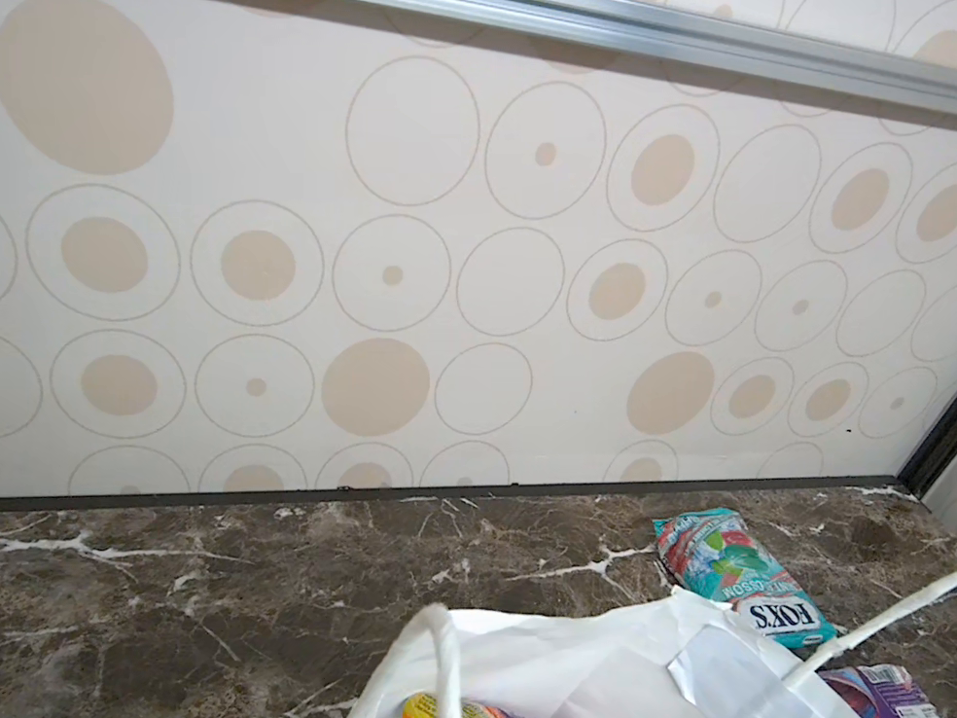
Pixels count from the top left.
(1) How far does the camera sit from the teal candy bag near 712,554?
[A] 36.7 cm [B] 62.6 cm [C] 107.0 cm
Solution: B
